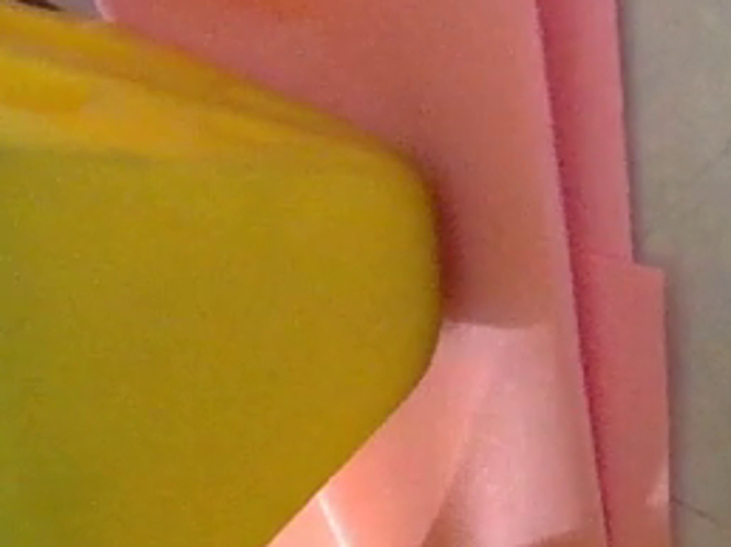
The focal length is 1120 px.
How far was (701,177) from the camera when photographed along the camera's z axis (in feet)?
0.214

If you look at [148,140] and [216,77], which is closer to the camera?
[148,140]

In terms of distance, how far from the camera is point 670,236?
68mm

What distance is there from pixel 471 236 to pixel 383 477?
2.4cm

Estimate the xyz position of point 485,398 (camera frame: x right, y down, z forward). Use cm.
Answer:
(0.9, 0.9, 8.1)

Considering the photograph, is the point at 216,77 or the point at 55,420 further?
the point at 216,77

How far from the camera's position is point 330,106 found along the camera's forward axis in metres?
0.082

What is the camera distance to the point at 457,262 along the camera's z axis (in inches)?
3.07

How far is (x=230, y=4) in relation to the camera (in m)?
0.086

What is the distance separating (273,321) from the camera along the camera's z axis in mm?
63

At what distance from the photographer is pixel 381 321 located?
0.071m

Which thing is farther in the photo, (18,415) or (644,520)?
(644,520)

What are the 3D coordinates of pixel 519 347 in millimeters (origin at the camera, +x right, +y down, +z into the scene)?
(11, 5, 77)

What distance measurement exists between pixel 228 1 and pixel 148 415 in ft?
0.131

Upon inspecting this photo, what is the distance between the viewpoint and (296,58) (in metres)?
0.083

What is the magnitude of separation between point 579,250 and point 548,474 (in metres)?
0.017

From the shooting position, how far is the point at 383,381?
72 millimetres

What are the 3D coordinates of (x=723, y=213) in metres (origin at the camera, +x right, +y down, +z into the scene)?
(0.021, -0.004, 0.065)

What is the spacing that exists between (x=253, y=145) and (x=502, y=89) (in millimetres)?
17
